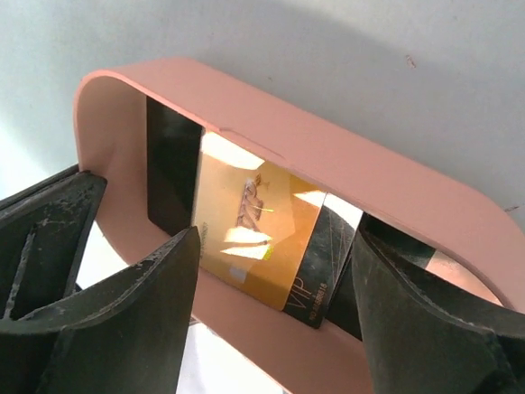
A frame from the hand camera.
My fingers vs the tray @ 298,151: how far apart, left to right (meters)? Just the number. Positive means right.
0.008

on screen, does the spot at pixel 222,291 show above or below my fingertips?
below

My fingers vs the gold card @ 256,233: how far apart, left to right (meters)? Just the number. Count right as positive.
-0.008

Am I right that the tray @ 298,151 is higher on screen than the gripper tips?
yes

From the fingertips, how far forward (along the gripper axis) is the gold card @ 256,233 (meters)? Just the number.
0.013

